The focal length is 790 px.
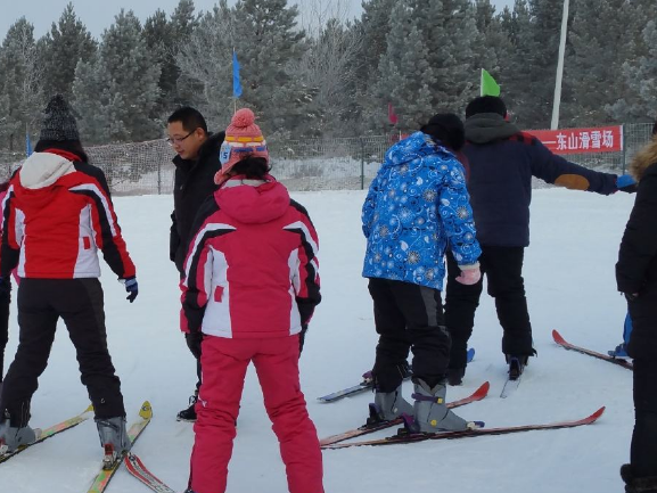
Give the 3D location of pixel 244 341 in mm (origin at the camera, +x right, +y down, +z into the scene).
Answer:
(-316, 353, 2956)

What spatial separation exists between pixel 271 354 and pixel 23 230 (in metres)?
1.54

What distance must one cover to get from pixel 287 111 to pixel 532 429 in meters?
26.3

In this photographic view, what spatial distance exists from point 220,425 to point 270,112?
1072 inches

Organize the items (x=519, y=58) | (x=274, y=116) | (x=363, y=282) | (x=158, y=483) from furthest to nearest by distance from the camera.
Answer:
1. (x=519, y=58)
2. (x=274, y=116)
3. (x=363, y=282)
4. (x=158, y=483)

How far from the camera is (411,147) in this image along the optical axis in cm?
409

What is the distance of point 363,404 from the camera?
16.0 feet

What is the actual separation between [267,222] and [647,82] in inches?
1035

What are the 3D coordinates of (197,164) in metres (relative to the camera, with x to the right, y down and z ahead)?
(-0.71, -0.44, 4.23)

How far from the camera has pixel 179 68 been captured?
4006 centimetres

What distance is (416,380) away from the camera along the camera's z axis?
4.15 meters

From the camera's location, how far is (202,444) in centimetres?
297

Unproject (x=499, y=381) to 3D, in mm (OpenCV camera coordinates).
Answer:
(1136, 901, 5306)

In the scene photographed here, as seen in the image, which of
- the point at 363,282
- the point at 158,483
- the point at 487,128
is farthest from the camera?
the point at 363,282

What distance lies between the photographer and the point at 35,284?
372 cm

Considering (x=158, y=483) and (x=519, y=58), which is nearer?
(x=158, y=483)

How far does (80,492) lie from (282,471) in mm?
910

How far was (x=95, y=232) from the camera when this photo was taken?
3.77 meters

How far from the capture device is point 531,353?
5.27 meters

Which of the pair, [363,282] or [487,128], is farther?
[363,282]

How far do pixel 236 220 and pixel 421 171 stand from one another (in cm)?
140

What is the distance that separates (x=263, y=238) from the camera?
298cm

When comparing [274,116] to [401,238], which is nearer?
[401,238]
